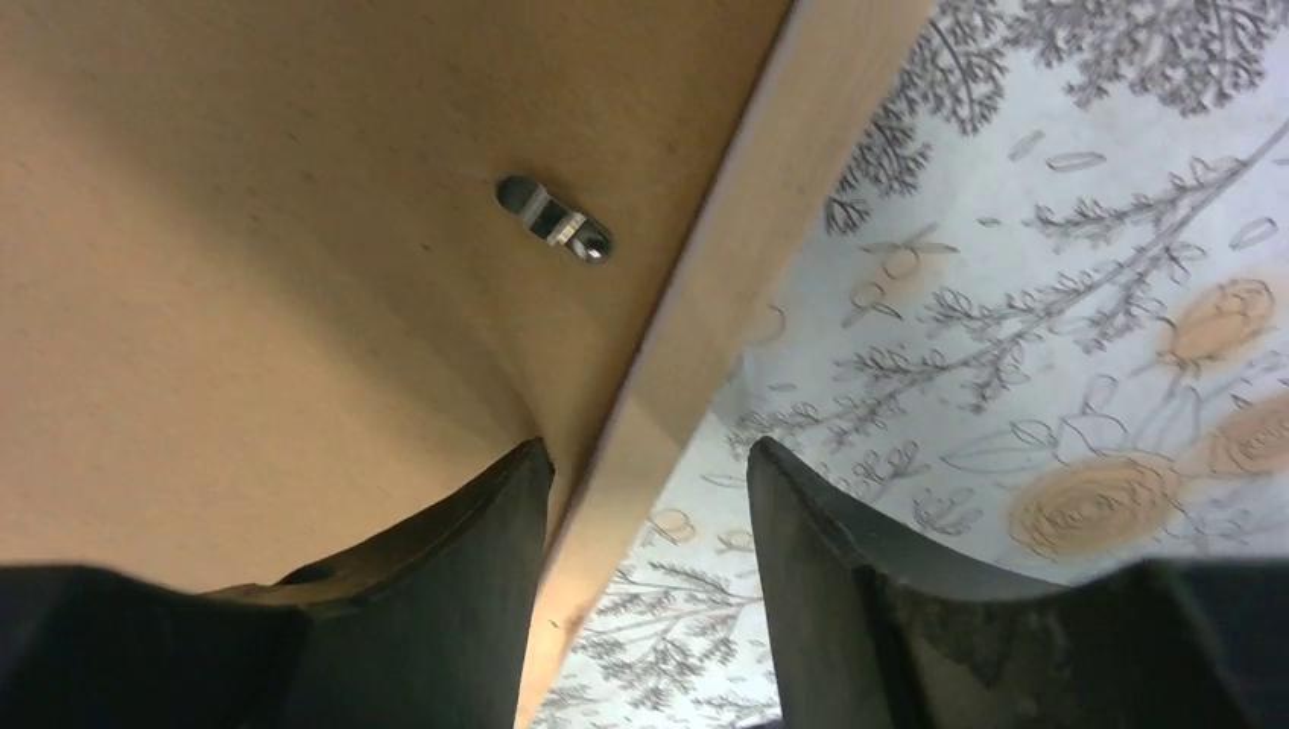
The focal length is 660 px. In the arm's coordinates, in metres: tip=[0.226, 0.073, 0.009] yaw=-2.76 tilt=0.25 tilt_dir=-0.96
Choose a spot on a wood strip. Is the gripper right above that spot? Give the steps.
Wood strip: at (844, 44)
Where the gripper would land: (647, 452)
Gap right in the image ≈ 0.031 m
Gap up in the image ≈ 0.085 m
Image right, in the arm's axes = (cos(yaw), sin(yaw)) = (cos(-2.76), sin(-2.76)) = (-0.928, -0.372)
Image up, in the arm's axes = (-sin(yaw), cos(yaw)) = (0.372, -0.928)
Move = gap right × image right + gap up × image up = 0.031 × (-0.928, -0.372) + 0.085 × (0.372, -0.928) = (0.003, -0.090) m
Goal = tip + move = (0.226, 0.073) + (0.003, -0.090) = (0.229, -0.017) m
Length of the move = √(0.003² + (-0.090)²) = 0.090 m
Lined up (within 0.02 m)? 0.090 ≥ 0.02, so no
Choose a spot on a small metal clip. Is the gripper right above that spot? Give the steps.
Small metal clip: at (552, 220)
Where the gripper would land: (647, 452)
Gap right in the image ≈ -0.015 m
Gap up in the image ≈ 0.056 m
Image right, in the arm's axes = (cos(yaw), sin(yaw)) = (cos(-2.76), sin(-2.76)) = (-0.928, -0.372)
Image up, in the arm's axes = (-sin(yaw), cos(yaw)) = (0.372, -0.928)
Move = gap right × image right + gap up × image up = -0.015 × (-0.928, -0.372) + 0.056 × (0.372, -0.928) = (0.035, -0.046) m
Goal = tip + move = (0.226, 0.073) + (0.035, -0.046) = (0.261, 0.027) m
Length of the move = √(0.035² + (-0.046)²) = 0.058 m
Lined up (within 0.02 m)? 0.058 ≥ 0.02, so no
